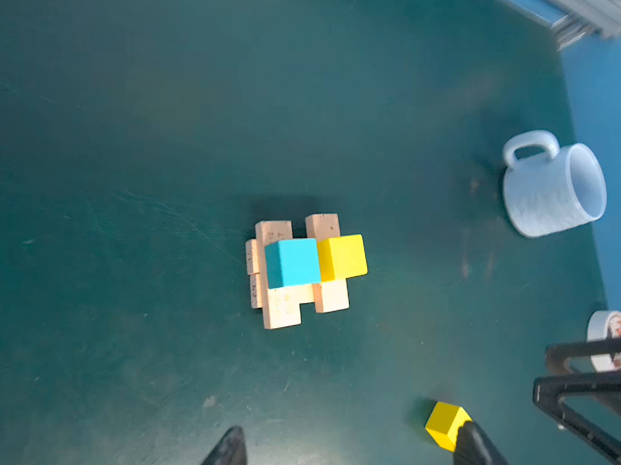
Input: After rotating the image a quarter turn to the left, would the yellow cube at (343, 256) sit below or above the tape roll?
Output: below
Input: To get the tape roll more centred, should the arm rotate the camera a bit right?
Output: yes
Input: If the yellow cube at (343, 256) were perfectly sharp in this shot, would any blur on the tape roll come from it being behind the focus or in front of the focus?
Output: behind the focus
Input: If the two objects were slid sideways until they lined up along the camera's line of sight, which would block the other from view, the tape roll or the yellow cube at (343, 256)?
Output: the yellow cube
